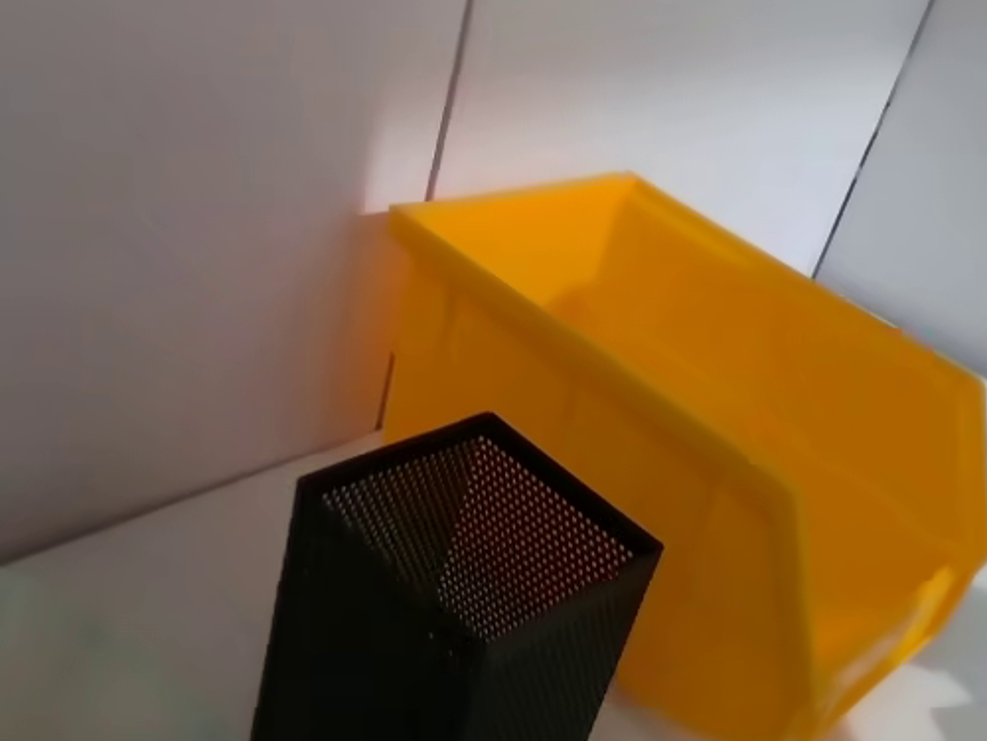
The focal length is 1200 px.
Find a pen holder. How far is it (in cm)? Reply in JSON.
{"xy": [451, 672], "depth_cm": 29.2}
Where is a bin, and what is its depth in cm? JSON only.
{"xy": [737, 483], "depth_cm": 36.5}
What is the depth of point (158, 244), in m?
0.376
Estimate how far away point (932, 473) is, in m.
0.461
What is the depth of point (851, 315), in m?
0.466
